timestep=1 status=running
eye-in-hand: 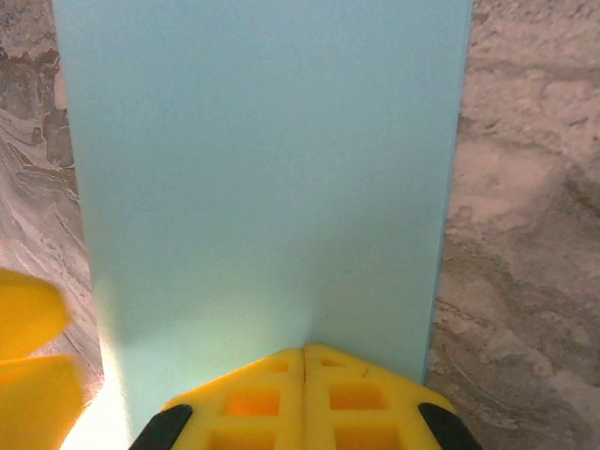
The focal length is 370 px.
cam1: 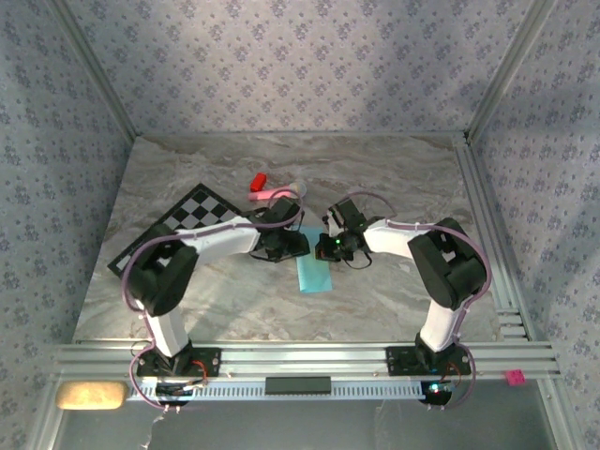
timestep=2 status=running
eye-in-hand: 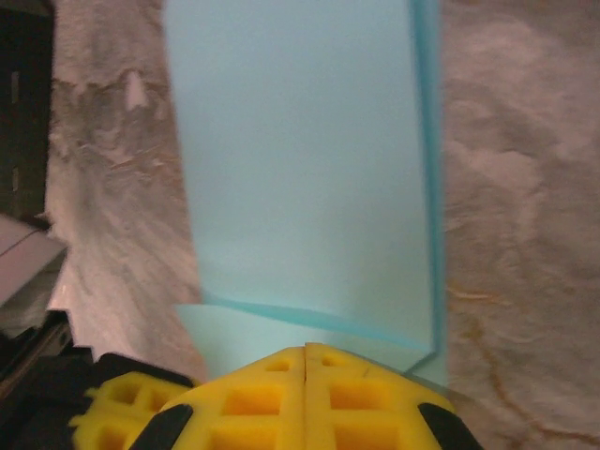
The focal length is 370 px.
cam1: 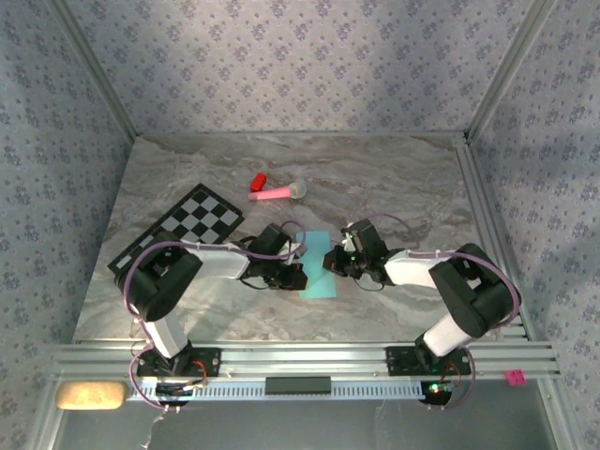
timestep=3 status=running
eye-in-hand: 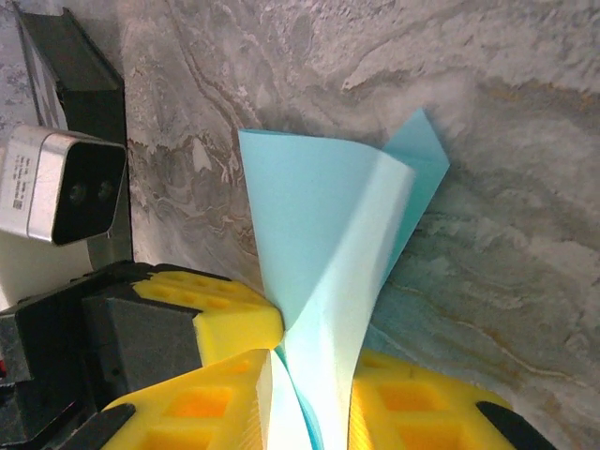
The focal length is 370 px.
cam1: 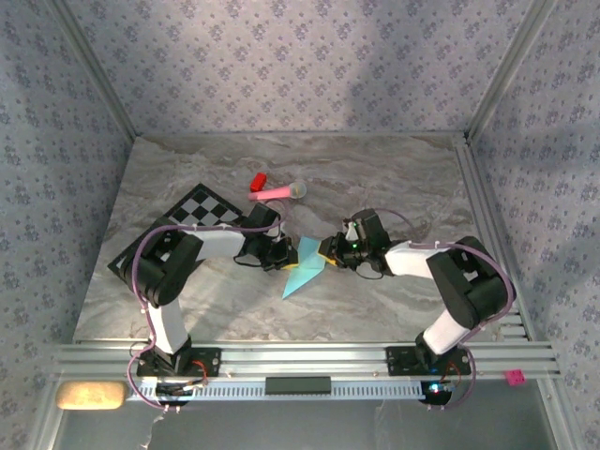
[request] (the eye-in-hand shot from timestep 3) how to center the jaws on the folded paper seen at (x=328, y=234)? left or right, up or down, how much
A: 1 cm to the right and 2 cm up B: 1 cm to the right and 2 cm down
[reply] A: 1 cm to the right and 2 cm up
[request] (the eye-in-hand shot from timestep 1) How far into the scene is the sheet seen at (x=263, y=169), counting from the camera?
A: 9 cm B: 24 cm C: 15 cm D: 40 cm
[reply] A: 9 cm
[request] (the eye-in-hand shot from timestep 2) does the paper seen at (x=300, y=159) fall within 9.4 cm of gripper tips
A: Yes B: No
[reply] A: Yes
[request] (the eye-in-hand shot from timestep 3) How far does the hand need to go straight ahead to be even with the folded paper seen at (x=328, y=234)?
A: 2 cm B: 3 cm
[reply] B: 3 cm
